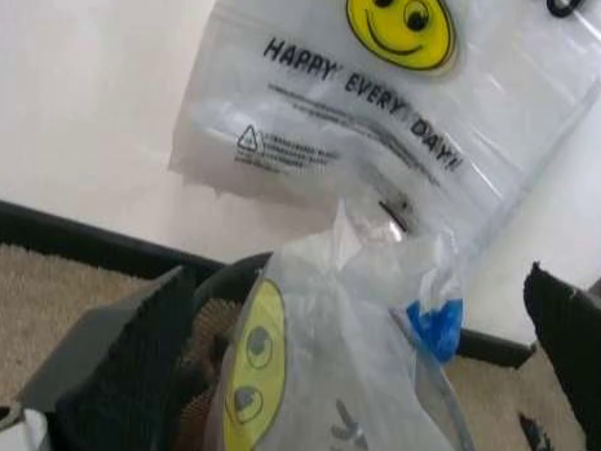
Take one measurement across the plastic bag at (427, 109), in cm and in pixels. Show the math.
Real span: about 33.4 cm
Edge pixels: (181, 109), (586, 109)
Apparent span = 586 - 181 = 405 px
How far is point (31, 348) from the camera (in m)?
0.464
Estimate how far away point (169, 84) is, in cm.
41.4
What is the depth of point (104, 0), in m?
0.361
